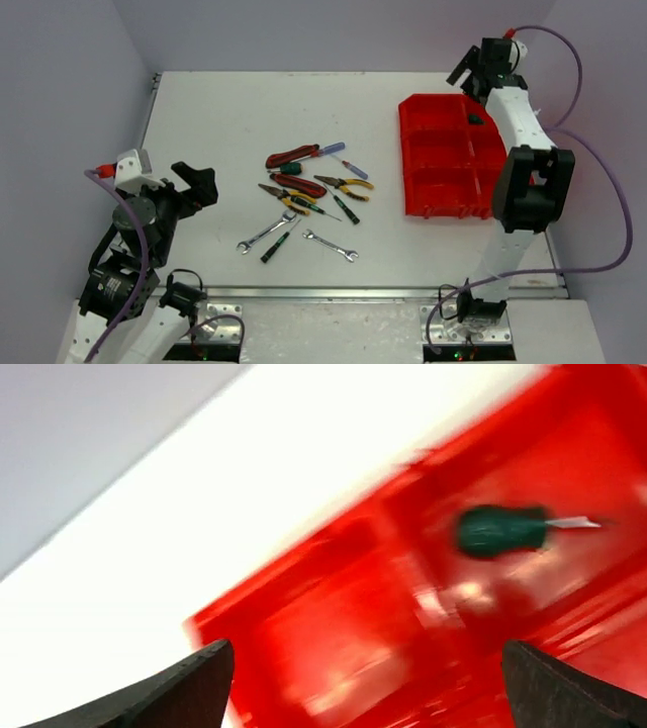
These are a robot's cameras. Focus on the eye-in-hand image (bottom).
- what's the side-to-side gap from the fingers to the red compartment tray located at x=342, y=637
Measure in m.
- 0.018 m left
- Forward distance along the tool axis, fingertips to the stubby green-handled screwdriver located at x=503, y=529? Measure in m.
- 0.147 m
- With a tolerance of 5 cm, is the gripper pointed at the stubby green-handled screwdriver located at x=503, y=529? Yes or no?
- no
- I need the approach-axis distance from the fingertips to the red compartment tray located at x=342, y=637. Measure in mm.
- 110 mm
